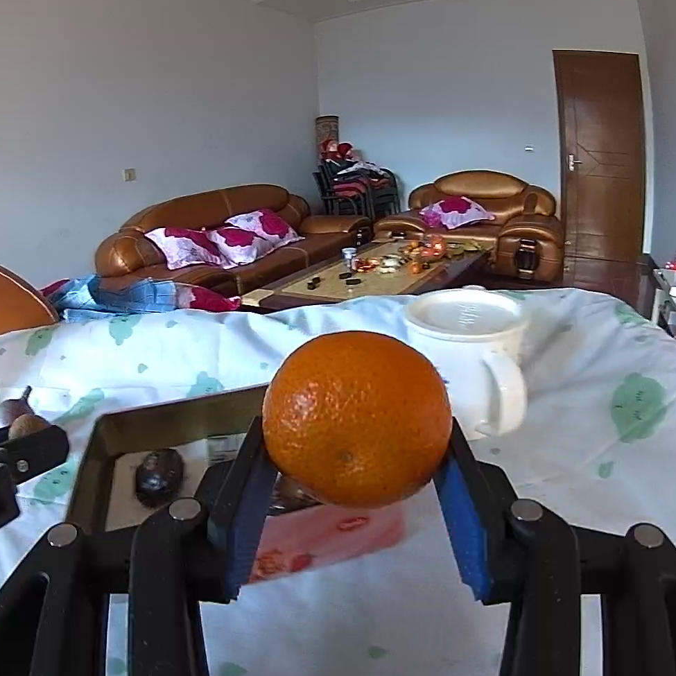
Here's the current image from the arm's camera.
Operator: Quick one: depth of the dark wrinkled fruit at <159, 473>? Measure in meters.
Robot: 0.257
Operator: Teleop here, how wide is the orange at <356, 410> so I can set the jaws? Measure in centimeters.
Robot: 4.6
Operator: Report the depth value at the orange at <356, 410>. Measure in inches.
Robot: 3.8
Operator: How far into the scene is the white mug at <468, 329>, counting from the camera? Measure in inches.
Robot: 11.8
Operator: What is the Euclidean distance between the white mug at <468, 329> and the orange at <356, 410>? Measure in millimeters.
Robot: 219
